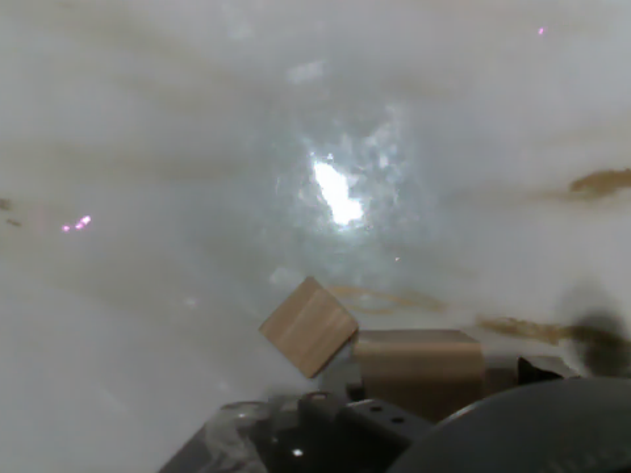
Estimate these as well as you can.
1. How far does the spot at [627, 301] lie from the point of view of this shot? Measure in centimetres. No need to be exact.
About 26 cm.
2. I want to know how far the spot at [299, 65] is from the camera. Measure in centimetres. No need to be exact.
It's roughly 27 cm from the lens.
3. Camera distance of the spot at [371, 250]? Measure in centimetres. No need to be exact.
The camera is 27 cm from the spot at [371, 250].
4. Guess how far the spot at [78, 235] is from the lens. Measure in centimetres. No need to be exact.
Around 27 cm.
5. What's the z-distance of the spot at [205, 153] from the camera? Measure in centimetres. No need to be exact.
I'd estimate 27 cm.
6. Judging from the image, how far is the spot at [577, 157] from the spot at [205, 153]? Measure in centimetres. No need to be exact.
17 cm or so.
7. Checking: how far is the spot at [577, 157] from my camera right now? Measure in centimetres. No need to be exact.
27 cm or so.
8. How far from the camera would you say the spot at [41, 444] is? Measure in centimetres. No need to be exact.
Roughly 27 cm from the viewpoint.
